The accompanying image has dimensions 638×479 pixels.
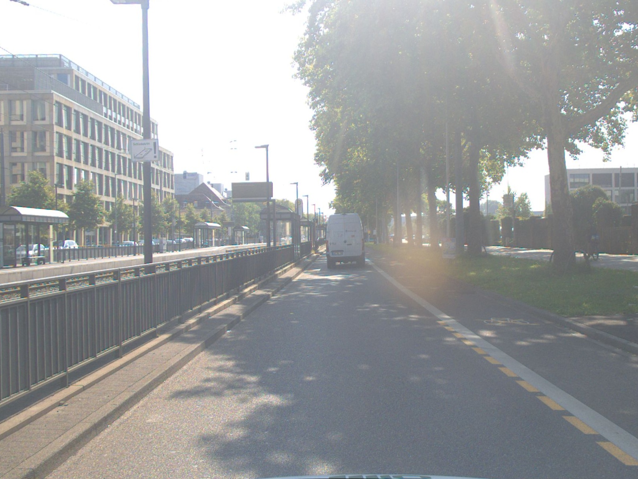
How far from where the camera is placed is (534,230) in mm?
51774

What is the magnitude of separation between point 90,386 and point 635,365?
6.20m

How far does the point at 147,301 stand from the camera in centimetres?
831

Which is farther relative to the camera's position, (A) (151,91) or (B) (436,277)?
(B) (436,277)

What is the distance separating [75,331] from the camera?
6.08 metres

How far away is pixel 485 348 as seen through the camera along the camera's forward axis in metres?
8.90

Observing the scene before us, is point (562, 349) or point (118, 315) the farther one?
point (562, 349)

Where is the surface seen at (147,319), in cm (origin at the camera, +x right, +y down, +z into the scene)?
(-218, 98, 833)

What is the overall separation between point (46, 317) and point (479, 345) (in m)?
6.00

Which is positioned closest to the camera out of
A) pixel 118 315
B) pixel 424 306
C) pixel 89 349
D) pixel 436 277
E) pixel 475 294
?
pixel 89 349

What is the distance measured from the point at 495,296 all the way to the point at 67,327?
469 inches

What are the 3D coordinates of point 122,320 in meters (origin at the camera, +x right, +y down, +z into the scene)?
(-2.21, 0.87, 7.37)

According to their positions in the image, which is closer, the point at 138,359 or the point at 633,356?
the point at 138,359

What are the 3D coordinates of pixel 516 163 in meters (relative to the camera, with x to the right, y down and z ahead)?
(16.02, -5.92, 51.68)

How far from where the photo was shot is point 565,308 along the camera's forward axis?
1229 cm

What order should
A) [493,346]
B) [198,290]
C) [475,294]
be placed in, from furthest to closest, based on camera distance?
[475,294]
[198,290]
[493,346]

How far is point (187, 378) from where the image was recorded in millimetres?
7018

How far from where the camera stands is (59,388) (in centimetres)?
574

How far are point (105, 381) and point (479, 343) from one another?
5.32 metres

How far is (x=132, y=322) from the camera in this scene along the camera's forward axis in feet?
25.5

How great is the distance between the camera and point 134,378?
655cm

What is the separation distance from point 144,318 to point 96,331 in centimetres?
160

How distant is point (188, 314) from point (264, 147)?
1431cm
